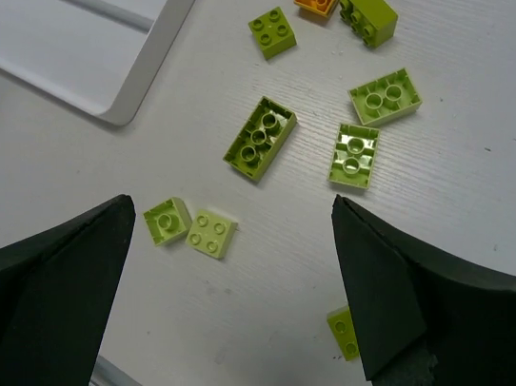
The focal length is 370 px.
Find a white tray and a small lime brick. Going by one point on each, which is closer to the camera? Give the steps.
White tray: pixel (78, 10), depth ≈ 40.1 cm
Small lime brick: pixel (168, 220), depth ≈ 32.5 cm
Compare the depths: 32.5 < 40.1
Answer: small lime brick
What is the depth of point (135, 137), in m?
0.359
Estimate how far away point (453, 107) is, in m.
0.295
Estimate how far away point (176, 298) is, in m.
0.323
